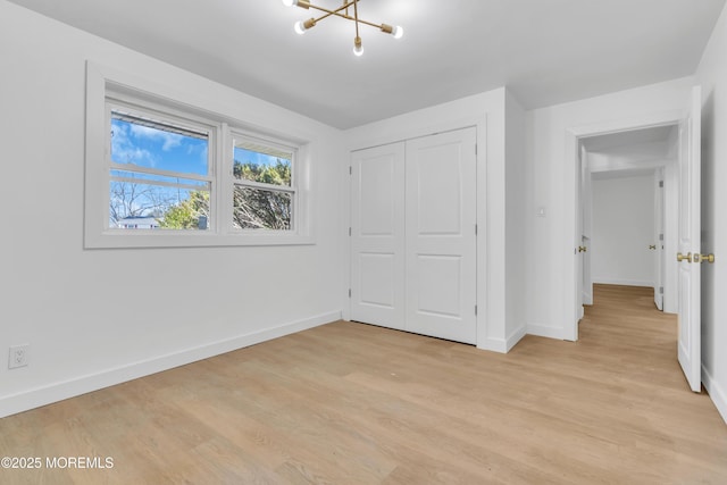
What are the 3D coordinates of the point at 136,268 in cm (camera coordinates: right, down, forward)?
(-162, 19, 250)

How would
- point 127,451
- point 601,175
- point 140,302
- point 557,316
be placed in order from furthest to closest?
1. point 601,175
2. point 557,316
3. point 140,302
4. point 127,451

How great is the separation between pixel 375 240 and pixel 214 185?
1773mm

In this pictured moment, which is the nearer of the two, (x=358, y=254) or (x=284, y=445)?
(x=284, y=445)

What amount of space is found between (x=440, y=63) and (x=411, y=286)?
6.91ft

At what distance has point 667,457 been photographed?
1567mm

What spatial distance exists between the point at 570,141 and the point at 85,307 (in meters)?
4.19

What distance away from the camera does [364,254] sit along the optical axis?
4.11 metres

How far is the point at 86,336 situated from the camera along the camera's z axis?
226 cm

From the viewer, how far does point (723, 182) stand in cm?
200

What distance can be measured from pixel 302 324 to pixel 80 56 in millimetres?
2821

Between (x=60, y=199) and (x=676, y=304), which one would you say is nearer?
(x=60, y=199)

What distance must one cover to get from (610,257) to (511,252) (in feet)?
19.2

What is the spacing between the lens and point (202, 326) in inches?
114

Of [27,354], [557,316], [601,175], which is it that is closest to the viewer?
[27,354]

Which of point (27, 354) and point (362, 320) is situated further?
point (362, 320)

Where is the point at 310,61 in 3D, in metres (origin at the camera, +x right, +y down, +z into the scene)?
(-0.40, -1.36, 2.63)

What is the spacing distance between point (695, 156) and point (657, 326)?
8.43 feet

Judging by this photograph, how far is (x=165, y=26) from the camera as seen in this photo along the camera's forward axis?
7.22 ft

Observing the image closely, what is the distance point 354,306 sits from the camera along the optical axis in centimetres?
420

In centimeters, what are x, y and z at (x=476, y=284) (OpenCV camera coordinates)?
(104, 39, 323)

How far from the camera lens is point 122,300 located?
2422 millimetres

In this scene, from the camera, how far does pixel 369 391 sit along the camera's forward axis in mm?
2281
